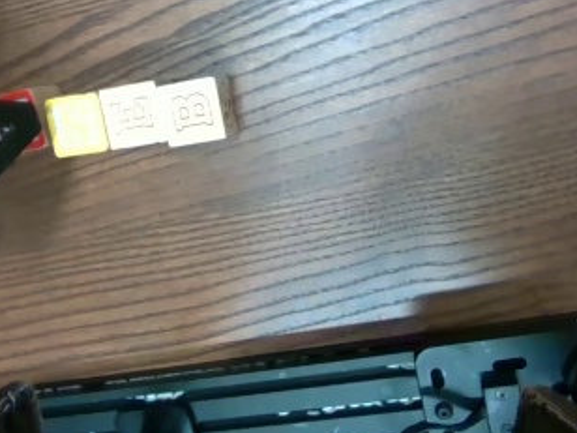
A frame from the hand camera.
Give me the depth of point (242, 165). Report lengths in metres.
I'd say 0.326m.
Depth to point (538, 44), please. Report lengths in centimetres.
I'd estimate 28.7cm.
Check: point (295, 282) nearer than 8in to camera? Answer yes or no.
no
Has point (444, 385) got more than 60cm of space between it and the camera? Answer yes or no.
no
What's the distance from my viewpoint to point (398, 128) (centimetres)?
The camera is 30.7cm from point (398, 128).
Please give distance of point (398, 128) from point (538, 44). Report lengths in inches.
Straight line: 3.0in.
